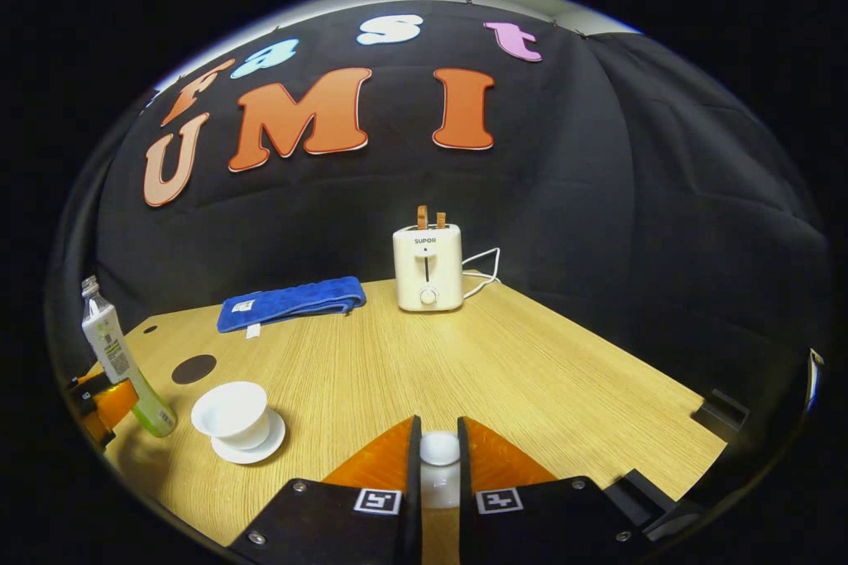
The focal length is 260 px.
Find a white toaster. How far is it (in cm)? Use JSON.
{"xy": [428, 251], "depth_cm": 45.4}
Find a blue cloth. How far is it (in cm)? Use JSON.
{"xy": [336, 294], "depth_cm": 54.5}
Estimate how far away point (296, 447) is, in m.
0.183
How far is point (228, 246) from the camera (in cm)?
53.1
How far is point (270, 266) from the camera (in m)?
0.596
